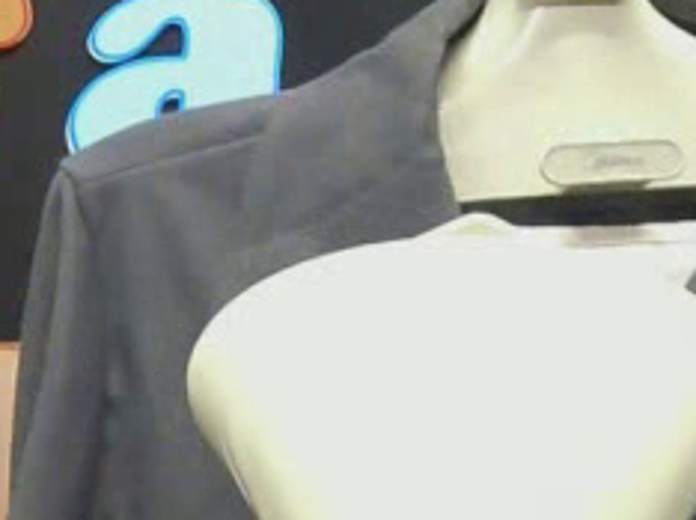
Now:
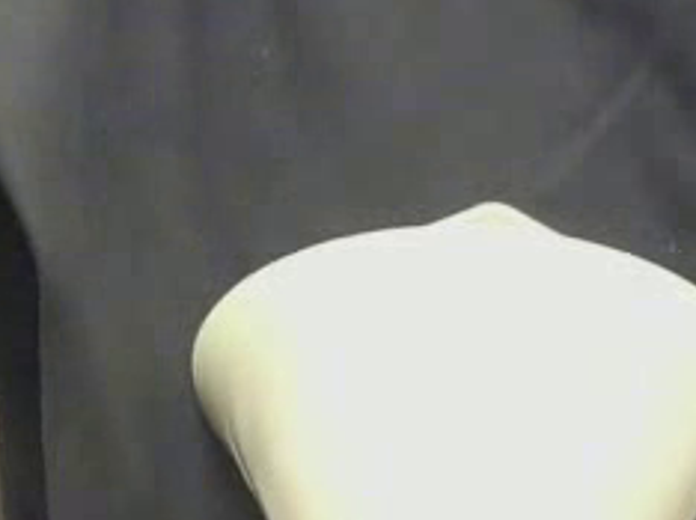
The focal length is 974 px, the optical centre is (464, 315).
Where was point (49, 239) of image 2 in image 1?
out of view
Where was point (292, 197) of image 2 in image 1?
out of view
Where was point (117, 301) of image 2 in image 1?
out of view
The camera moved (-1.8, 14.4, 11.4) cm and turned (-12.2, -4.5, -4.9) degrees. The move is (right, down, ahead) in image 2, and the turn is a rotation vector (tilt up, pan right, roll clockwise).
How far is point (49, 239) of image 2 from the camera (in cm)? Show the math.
Match in image 1: out of view, so can't triangulate
Depth by eye ~ 16.8 cm
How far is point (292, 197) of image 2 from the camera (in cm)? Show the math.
Match in image 1: out of view, so can't triangulate
Depth by eye ~ 19.7 cm
